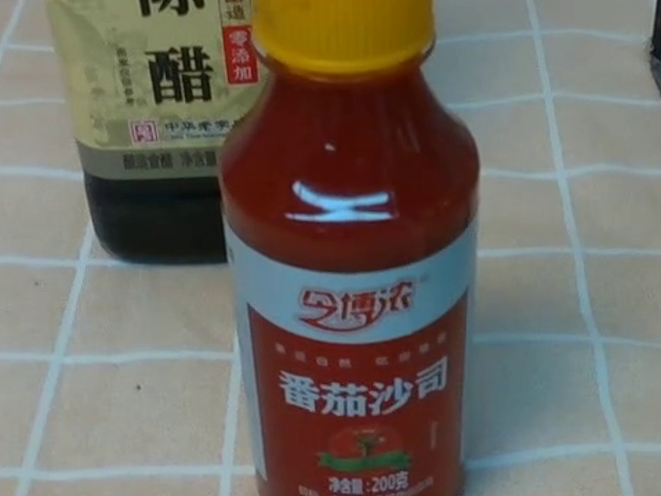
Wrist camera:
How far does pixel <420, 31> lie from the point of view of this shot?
about 201 millimeters
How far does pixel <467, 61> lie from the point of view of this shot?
about 443 millimeters
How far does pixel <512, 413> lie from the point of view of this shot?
about 309 millimeters
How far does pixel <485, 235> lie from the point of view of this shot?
about 366 millimeters
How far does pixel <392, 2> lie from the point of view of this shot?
about 193 millimeters
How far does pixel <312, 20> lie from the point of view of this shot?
about 193 millimeters
